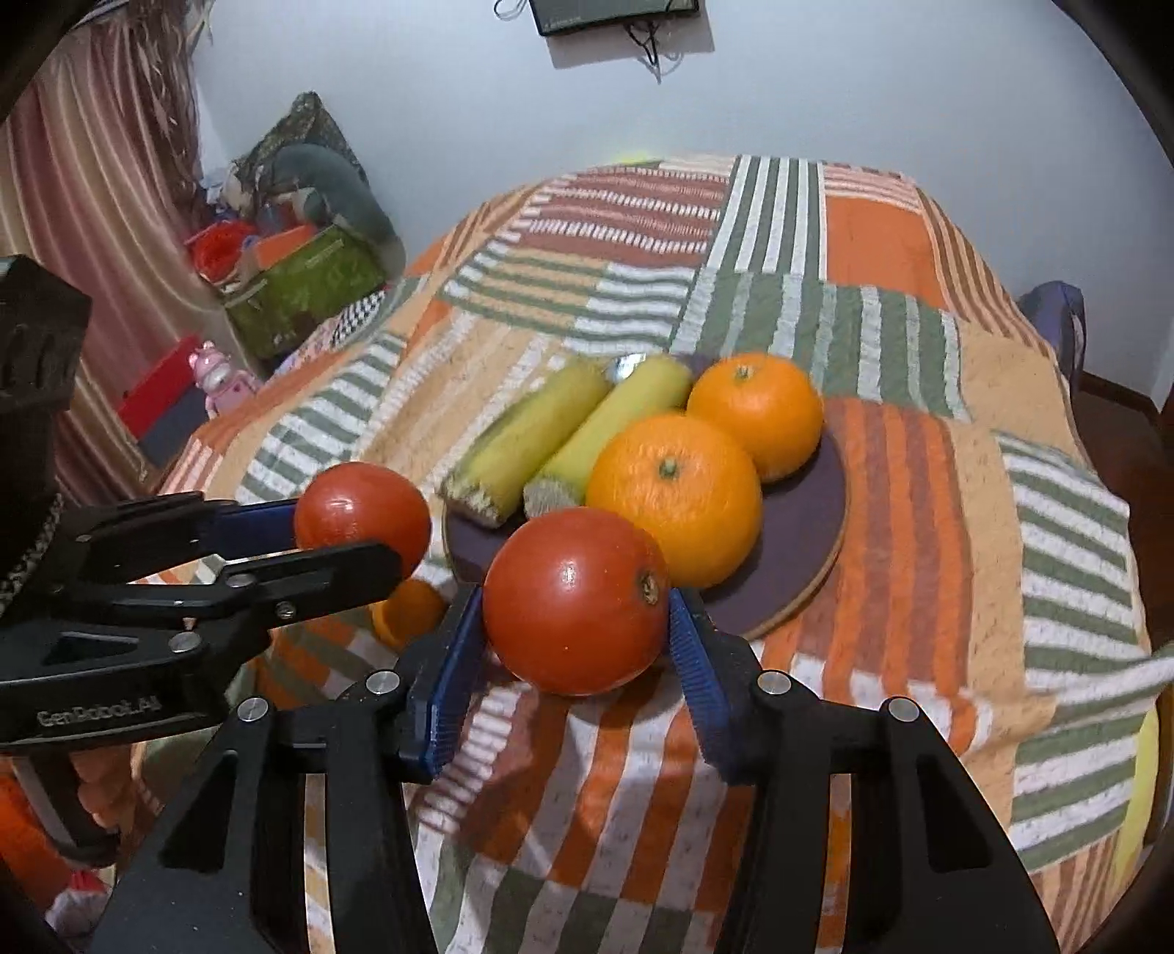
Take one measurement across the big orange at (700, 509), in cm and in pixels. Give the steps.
Physical size ≈ 6.3 cm
Edges: (619, 434), (748, 553)
Size in the image = √((748 − 619)² + (553 − 434)²) = 176 px
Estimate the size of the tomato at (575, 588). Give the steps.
Physical size ≈ 4.6 cm
Edges: (571, 696), (579, 508)
Size in the image = √((579 − 571)² + (696 − 508)²) = 188 px
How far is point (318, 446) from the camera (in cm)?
31.8
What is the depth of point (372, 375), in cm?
35.7
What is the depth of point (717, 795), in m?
0.12
